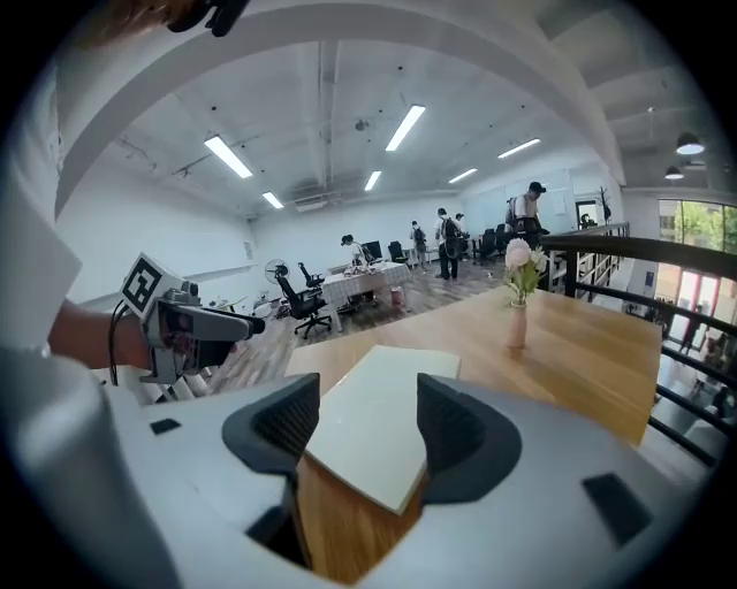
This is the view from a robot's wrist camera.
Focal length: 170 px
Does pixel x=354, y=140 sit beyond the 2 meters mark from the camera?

Yes

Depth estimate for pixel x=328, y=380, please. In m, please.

About 0.48 meters

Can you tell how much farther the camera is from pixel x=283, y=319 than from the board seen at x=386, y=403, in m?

About 3.40 meters

